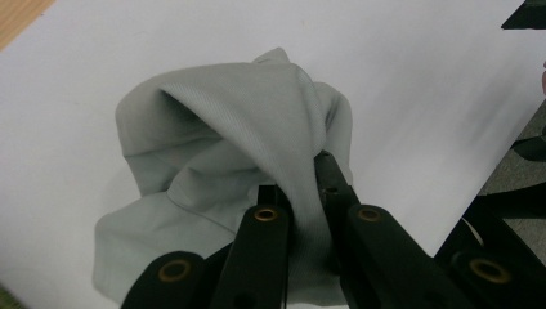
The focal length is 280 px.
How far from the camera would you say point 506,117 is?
1.050ft

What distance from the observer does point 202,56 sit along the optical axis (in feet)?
1.02

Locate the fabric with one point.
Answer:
(219,168)

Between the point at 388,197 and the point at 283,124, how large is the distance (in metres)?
0.25

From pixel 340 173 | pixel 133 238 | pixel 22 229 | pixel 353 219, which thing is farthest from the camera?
pixel 22 229

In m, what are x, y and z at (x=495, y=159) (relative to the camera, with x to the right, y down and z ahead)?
(0.252, 0.005, 0.315)

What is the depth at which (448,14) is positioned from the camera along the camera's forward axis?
1.084ft

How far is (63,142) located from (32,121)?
0.129 ft

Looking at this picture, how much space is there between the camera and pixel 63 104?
295 millimetres

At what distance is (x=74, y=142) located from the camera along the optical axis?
29.2cm

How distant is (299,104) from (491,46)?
0.35 meters

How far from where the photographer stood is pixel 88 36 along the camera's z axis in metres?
0.30

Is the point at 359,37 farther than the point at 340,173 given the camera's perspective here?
Yes

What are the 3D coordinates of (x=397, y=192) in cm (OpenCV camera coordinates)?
(13.6, 4.1, 30.6)

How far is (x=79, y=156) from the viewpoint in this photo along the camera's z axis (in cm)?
29.1

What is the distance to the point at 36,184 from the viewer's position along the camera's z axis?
28.6 centimetres

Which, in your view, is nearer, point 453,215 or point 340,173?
point 340,173

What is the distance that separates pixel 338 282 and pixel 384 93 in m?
0.28
